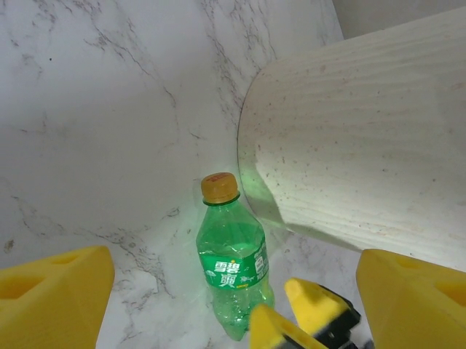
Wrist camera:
Please report the distance between the fingertips and the yellow cap. Answer in a sentence.
Answer: That's about 0.135 metres.
Does the ray from the fingers go within 0.049 metres of the bottle?
Answer: No.
How far ahead of the fingertips, along the approach axis, is the bottle? Tell me briefly.
Answer: 0.108 metres.
